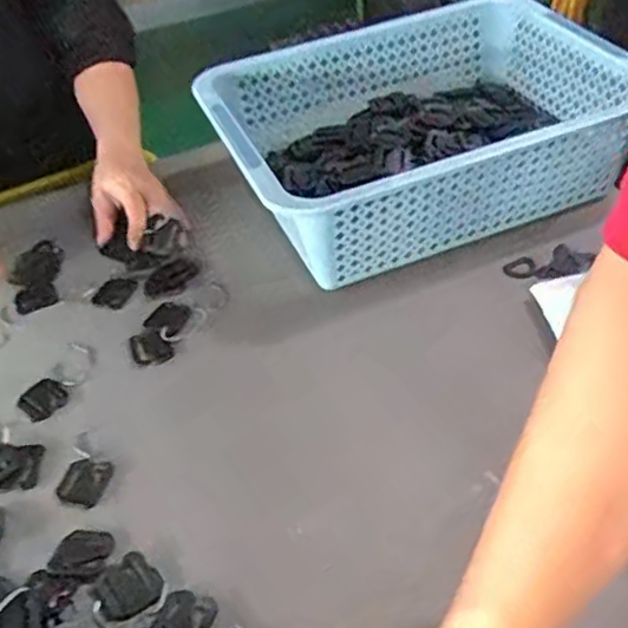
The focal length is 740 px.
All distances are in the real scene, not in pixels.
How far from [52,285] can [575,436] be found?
1.875 ft

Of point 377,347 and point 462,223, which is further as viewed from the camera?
point 462,223

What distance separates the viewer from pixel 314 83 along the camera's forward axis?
84.8 centimetres

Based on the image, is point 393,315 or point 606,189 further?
point 606,189

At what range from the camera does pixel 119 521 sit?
0.524 m

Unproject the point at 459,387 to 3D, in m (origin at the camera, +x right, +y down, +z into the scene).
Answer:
(0.113, 0.057, 0.566)

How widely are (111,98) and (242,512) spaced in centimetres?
70.5

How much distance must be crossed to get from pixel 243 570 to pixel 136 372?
21.3 centimetres

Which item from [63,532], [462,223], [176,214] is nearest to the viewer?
[63,532]

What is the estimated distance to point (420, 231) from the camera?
0.669m

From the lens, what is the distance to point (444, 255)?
700mm

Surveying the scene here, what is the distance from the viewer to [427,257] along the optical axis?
698mm

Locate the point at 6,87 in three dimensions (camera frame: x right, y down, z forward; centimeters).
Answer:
(-34.7, -25.6, 84.8)

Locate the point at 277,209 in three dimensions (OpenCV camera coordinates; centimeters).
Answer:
(-2.9, -8.5, 60.3)

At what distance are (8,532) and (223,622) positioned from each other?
0.567ft

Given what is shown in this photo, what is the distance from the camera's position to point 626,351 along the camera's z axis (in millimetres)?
286

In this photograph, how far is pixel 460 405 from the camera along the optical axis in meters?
0.542

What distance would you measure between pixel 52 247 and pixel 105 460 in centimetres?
29.9

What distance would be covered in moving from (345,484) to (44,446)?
0.808 ft

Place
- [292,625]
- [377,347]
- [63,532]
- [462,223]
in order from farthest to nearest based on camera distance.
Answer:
[462,223]
[377,347]
[63,532]
[292,625]

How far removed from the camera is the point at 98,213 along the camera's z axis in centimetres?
79.7

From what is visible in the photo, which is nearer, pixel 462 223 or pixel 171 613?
pixel 171 613

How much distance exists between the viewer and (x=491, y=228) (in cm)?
70.5
